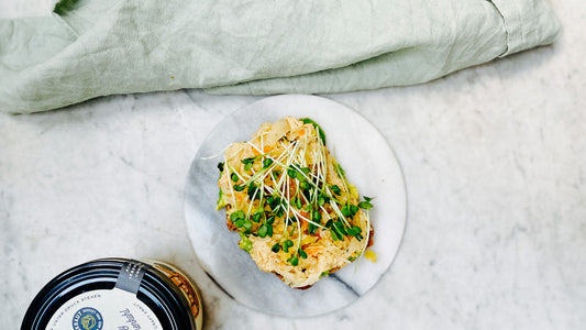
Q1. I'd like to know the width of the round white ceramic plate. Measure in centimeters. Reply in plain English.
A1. To fit around the round white ceramic plate, the fingers should spread 17.3 cm.

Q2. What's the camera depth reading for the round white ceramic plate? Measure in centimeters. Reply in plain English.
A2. The round white ceramic plate is at a depth of 47.1 cm.

